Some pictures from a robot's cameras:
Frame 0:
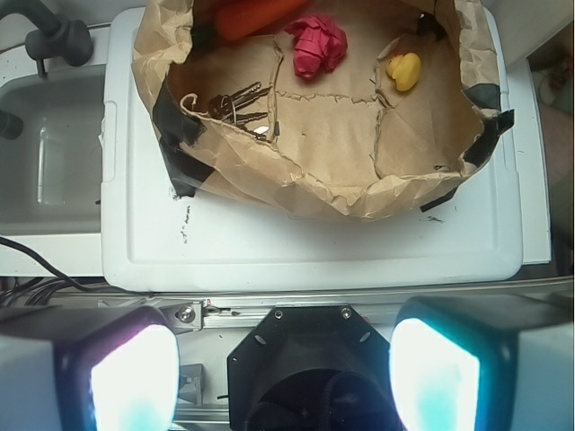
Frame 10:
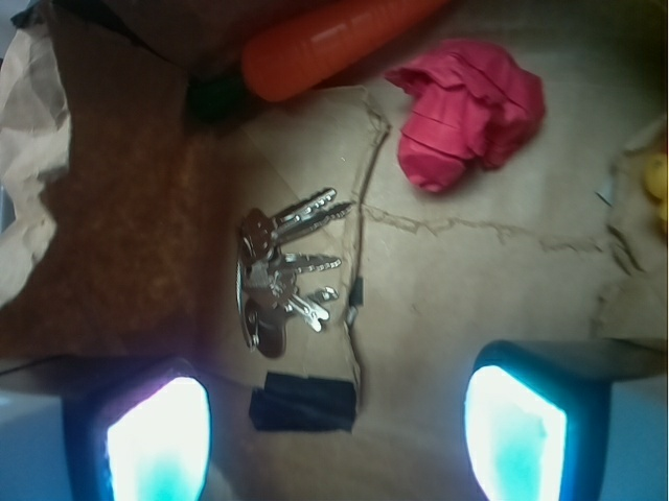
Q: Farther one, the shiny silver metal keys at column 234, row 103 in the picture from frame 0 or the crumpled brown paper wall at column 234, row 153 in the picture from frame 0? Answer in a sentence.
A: Given the shiny silver metal keys at column 234, row 103 in the picture from frame 0 and the crumpled brown paper wall at column 234, row 153 in the picture from frame 0, the farther one from the lens is the shiny silver metal keys.
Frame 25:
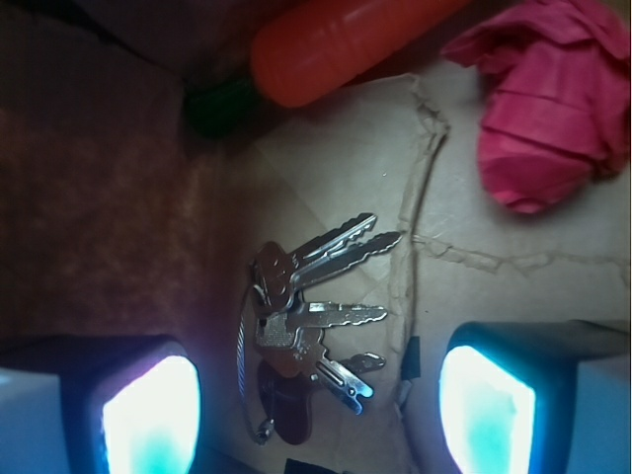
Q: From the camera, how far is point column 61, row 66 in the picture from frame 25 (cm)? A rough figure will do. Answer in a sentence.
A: Measured from the camera, point column 61, row 66 in the picture from frame 25 is 9 centimetres away.
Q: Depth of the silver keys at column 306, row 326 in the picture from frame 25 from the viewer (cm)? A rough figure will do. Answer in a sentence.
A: The camera is separated from the silver keys at column 306, row 326 in the picture from frame 25 by 12 centimetres.
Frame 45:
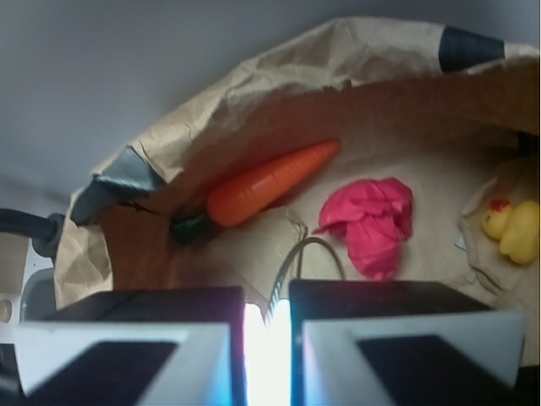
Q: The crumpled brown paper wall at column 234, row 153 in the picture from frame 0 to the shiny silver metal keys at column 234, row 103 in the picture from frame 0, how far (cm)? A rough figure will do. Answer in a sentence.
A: The Euclidean distance from the crumpled brown paper wall at column 234, row 153 in the picture from frame 0 to the shiny silver metal keys at column 234, row 103 in the picture from frame 0 measures 14 centimetres.
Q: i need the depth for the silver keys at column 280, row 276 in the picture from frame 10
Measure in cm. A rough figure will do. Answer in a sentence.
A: The silver keys at column 280, row 276 in the picture from frame 10 has a depth from the camera of 17 centimetres.
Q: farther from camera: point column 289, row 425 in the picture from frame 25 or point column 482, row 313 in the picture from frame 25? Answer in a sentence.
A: Of point column 289, row 425 in the picture from frame 25 and point column 482, row 313 in the picture from frame 25, the one with the larger depth is point column 289, row 425 in the picture from frame 25.
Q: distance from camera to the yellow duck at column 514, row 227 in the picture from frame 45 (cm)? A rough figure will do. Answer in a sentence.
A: From where the picture was taken, the yellow duck at column 514, row 227 in the picture from frame 45 is about 13 centimetres away.
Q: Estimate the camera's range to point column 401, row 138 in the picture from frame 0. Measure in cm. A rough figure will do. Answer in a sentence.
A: The camera sees point column 401, row 138 in the picture from frame 0 at a depth of 28 centimetres.
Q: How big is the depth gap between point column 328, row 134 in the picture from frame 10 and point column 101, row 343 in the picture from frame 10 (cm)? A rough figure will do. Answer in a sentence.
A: The depth gap between point column 101, row 343 in the picture from frame 10 and the farther point column 328, row 134 in the picture from frame 10 is 3 centimetres.
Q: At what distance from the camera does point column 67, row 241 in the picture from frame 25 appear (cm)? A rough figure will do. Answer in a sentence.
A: Point column 67, row 241 in the picture from frame 25 is at a depth of 11 centimetres.
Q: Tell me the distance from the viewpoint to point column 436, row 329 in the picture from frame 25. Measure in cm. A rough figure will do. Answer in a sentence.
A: Point column 436, row 329 in the picture from frame 25 sits 10 centimetres from the camera.
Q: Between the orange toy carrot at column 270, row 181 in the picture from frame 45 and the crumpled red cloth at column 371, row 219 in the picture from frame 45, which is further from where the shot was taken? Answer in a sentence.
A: From the camera's viewpoint, the farther of the crumpled red cloth at column 371, row 219 in the picture from frame 45 and the orange toy carrot at column 270, row 181 in the picture from frame 45 is the orange toy carrot.
